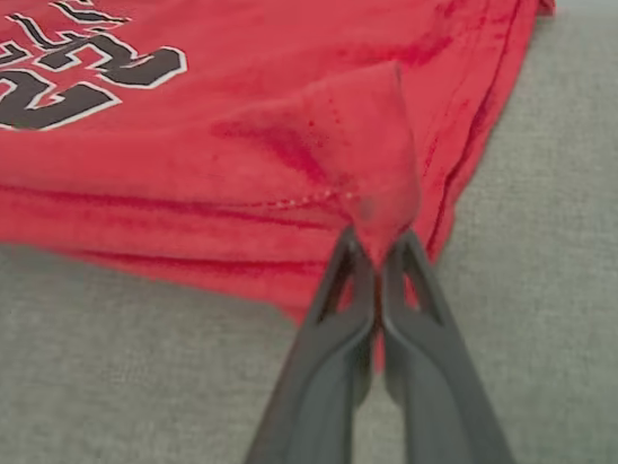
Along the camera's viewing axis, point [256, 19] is 0.334 meters out.
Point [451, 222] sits 0.201 meters from the camera.
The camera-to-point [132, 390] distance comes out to 0.186 meters.
